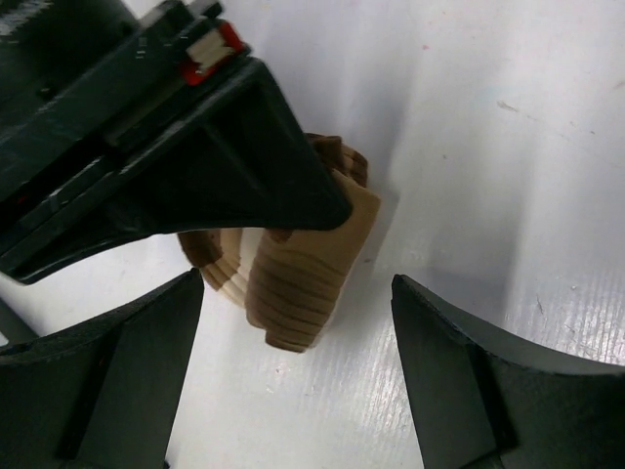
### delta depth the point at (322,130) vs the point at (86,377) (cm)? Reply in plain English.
Looks like 13.4 cm.

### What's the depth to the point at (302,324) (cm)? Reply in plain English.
16.6 cm, roughly.

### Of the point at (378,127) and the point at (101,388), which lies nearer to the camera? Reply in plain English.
The point at (101,388) is in front.

